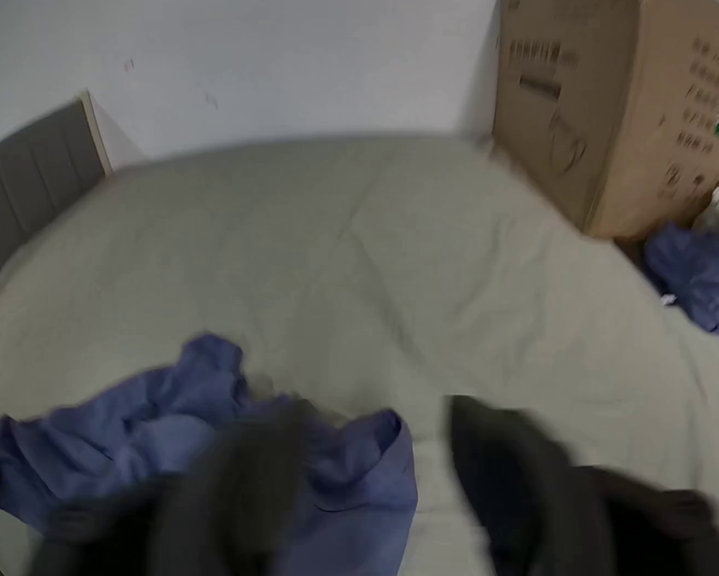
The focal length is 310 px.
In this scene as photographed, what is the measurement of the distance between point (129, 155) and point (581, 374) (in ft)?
4.970

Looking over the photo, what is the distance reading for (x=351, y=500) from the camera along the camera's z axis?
0.185m

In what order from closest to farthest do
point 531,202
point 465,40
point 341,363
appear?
1. point 341,363
2. point 531,202
3. point 465,40

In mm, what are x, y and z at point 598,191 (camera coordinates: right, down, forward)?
(378, -148, 380)

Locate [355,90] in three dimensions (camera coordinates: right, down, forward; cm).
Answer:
(-1.9, -60.1, 82.6)

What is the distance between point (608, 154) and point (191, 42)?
1.172 metres

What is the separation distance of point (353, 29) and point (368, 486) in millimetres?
1017

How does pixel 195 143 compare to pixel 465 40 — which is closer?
pixel 465 40

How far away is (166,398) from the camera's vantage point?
0.852 ft

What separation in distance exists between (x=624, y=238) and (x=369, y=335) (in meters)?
0.481

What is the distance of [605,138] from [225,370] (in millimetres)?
589

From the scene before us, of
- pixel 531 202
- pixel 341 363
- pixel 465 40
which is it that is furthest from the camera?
pixel 465 40

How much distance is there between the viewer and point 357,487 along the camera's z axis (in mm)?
189

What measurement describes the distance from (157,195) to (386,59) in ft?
2.457

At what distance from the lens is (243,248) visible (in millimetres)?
453

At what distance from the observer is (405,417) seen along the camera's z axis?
25.1 cm

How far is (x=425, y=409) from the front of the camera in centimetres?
25.4

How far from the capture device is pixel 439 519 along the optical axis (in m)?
0.186

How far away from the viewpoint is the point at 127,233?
54.1 centimetres

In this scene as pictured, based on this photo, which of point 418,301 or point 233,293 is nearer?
point 418,301

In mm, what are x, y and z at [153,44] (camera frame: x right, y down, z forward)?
(-736, -811, 693)

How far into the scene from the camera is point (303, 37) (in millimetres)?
716

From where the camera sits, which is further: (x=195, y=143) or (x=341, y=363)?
(x=195, y=143)
